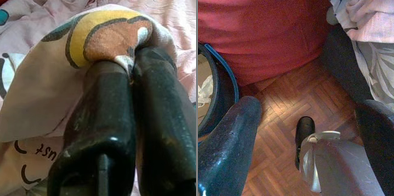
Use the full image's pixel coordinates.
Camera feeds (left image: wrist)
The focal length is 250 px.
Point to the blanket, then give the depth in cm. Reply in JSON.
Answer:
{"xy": [110, 33], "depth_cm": 7.4}

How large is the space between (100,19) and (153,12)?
424 millimetres

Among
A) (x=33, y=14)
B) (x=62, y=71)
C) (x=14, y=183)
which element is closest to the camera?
(x=62, y=71)

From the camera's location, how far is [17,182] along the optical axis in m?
0.313

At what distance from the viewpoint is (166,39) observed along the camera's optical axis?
9.5 centimetres

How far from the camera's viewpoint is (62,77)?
98 millimetres

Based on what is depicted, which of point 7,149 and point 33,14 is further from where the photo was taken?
point 33,14

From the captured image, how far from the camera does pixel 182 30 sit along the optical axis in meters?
0.422

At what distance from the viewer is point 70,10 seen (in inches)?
21.39

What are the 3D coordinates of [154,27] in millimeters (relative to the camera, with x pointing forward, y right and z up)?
(84, 20, 25)

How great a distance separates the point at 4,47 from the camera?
0.409 metres

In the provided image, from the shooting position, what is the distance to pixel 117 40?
72 mm

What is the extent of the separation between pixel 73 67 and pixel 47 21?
43.9 cm

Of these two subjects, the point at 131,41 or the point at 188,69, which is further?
the point at 188,69

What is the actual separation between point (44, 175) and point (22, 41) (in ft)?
0.776

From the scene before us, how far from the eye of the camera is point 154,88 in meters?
0.067

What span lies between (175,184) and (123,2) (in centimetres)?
47.7

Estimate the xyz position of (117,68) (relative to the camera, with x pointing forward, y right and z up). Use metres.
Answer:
(0.070, 0.006, 0.009)
